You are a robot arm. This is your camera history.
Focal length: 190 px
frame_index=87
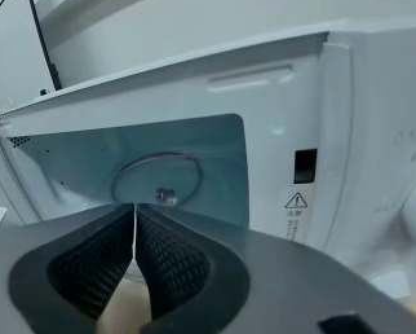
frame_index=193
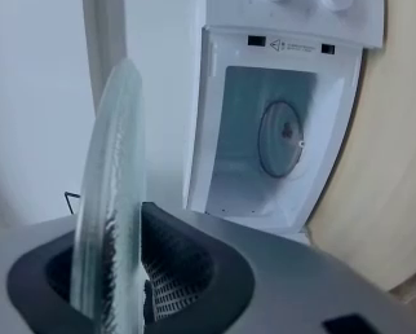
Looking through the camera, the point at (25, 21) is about 19.7 inches away.
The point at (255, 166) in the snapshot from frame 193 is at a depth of 22.7 inches.
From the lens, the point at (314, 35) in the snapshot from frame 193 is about 7.7 inches away.
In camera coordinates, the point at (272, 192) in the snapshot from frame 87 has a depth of 5.2 inches.
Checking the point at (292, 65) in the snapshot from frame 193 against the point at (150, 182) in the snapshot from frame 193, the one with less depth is the point at (292, 65) in the snapshot from frame 193.
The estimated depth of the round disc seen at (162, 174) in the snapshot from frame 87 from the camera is 15.7 inches.
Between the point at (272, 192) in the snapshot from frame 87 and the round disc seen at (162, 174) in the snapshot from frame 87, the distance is 11.7 inches.
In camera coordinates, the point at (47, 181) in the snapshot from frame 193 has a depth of 48.2 inches.
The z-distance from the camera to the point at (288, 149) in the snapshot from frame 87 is 4.5 inches.
